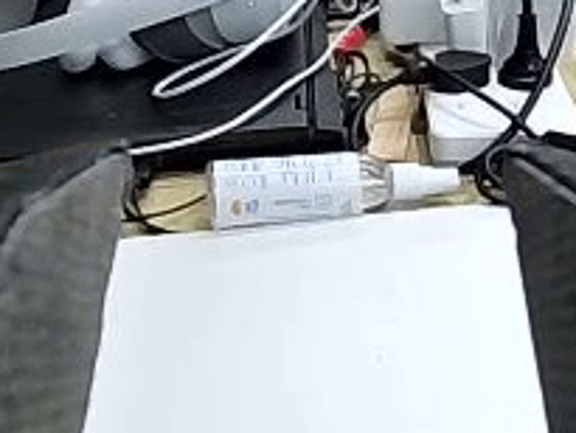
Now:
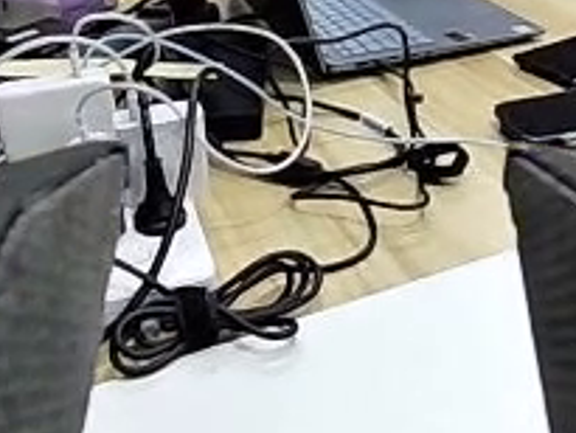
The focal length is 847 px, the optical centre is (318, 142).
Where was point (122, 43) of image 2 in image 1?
out of view
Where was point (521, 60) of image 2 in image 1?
out of view
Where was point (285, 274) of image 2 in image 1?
out of view
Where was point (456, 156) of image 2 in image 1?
out of view
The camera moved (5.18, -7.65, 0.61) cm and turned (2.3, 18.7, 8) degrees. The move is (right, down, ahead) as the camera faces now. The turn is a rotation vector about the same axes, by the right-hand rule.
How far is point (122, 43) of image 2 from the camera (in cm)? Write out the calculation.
In image 1: out of view, so can't triangulate
Depth ≈ 66.6 cm
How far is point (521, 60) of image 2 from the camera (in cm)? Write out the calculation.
In image 1: out of view, so can't triangulate
Depth ≈ 83.7 cm
